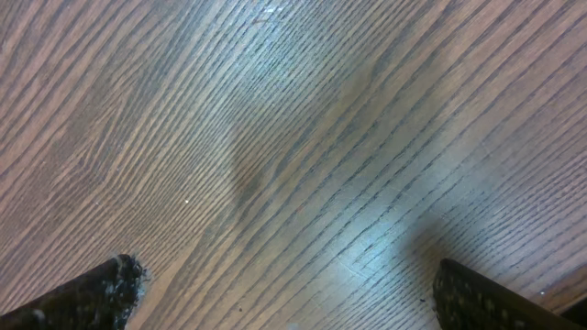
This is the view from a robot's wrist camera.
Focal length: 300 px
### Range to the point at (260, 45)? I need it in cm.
16.6 cm.

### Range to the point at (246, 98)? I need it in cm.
17.4 cm.

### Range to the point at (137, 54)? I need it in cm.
17.2 cm.

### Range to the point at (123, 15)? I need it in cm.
16.7 cm.

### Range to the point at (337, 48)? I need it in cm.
16.3 cm.

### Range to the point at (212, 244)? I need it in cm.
20.2 cm.

